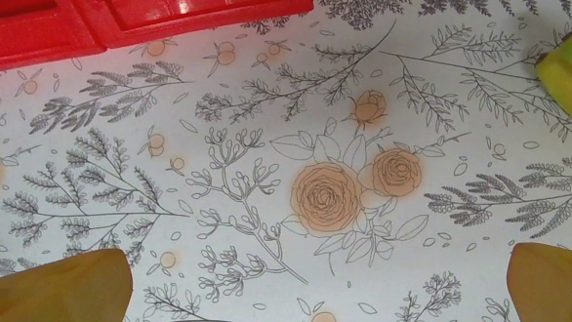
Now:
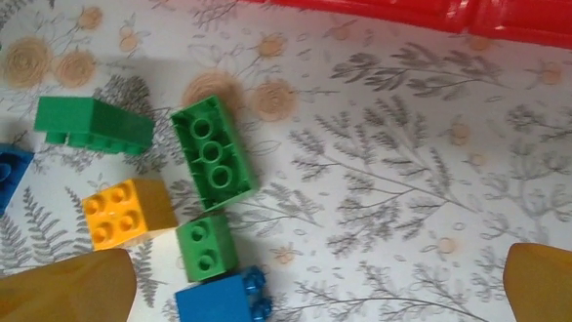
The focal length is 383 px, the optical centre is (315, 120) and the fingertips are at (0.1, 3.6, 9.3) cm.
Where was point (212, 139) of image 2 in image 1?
out of view
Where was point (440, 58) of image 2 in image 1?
[125, 76]
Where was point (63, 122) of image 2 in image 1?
out of view
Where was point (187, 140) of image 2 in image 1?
out of view
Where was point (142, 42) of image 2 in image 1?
out of view
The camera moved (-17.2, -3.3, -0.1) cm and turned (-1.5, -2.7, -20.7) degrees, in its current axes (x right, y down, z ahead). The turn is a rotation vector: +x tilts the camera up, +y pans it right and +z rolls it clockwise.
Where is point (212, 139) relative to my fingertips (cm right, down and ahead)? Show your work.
In image 1: out of view, so can't triangulate
Depth by eye: about 23.4 cm
Right of the camera = (x - centre x) * depth / focal length = (212 - 315) * 23.4 / 383 = -6.3 cm
Down from the camera = (y - centre y) * depth / focal length = (139 - 120) * 23.4 / 383 = 1.2 cm
From the fingertips = (right, down, depth) - fingertips = (-6.3, 1.2, 23.4) - (0.1, 3.6, 9.3) = (-6.4, -2.4, 14.1) cm
Between the fingers? no
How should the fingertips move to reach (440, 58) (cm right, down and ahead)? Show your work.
In image 1: (125, 76)
Lens distortion: small
With the camera's turn undone = (125, 76) rotated by (1.5, 2.7, 20.7) degrees = (175, 7)
Parallax in x = 175 - 440 = -265 px
Pixels from centre = 175 - 315 = -140 px
Depth = (focal length * move right - pixels from centre * move ahead) / parallax = (383 * (-17.2) - (-140) * (-0.1)) / (-265) = (-6587.6 - 14) / (-265) = -6601.6 / (-265) = 24.9 cm
Right of the camera = (x - centre x) * depth / focal length = (440 - 315) * 24.9 / 383 = 8.1 cm
Down from the camera = (y - centre y) * depth / focal length = (58 - 120) * 24.9 / 383 = -4.0 cm
From the fingertips = (right, down, depth) - fingertips = (8.1, -4.0, 24.9) - (0.1, 3.6, 9.3) = (8.0, -7.6, 15.6) cm
Between the fingers? no
